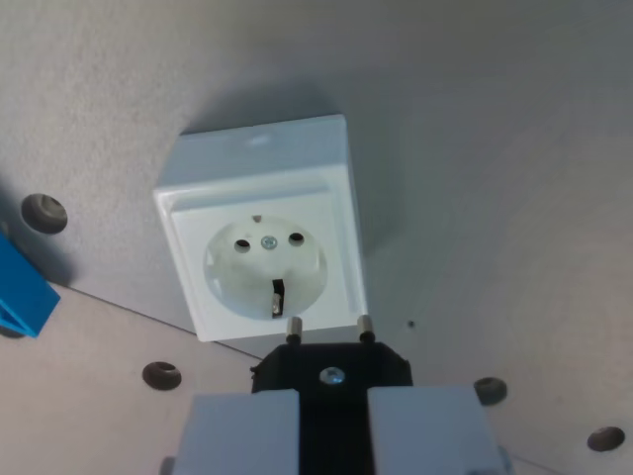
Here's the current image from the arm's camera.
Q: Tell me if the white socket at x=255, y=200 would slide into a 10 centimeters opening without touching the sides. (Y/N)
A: Y.
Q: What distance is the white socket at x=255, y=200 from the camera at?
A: The white socket at x=255, y=200 sits about 18.2 centimeters away.
